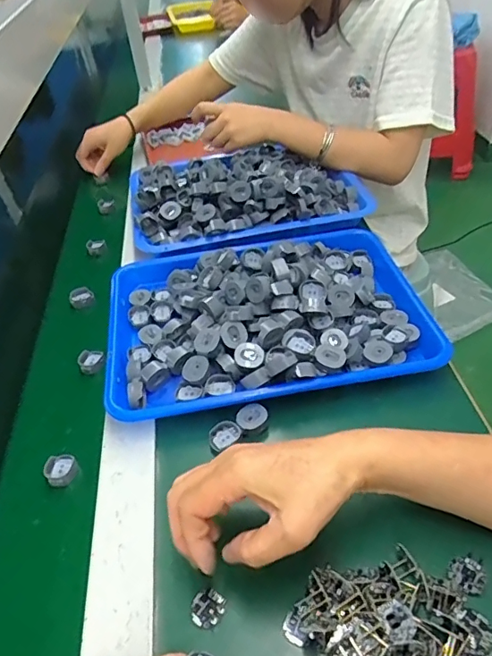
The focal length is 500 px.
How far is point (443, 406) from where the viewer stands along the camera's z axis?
0.467 meters

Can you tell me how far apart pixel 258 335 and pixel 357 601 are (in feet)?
0.785

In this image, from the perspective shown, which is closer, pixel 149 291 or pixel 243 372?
pixel 243 372

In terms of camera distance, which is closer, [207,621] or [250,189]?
[207,621]

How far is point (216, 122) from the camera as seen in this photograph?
28.67 inches

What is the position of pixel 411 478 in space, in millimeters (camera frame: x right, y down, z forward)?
(112, 102, 339)

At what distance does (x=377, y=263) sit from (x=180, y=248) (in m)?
0.246

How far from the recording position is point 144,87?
3.931 feet

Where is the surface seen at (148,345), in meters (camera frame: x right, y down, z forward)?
(-0.104, 0.018, 0.530)

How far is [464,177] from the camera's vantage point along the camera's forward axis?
2187 mm

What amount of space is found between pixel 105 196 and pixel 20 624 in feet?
2.329

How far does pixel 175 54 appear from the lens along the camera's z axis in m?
1.736

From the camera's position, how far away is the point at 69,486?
0.448 meters

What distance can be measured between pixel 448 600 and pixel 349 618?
75mm

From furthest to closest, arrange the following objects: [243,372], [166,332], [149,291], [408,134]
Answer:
[408,134] > [149,291] > [166,332] > [243,372]

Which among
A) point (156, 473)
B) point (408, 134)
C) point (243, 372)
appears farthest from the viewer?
point (408, 134)

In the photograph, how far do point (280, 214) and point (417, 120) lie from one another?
26.1cm

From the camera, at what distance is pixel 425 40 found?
0.686 meters

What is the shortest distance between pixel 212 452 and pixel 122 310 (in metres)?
0.215

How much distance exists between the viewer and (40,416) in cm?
51.6

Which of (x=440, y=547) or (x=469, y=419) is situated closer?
(x=440, y=547)

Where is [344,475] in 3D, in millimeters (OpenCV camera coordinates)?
(64, 96, 326)

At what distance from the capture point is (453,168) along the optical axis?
85.35 inches
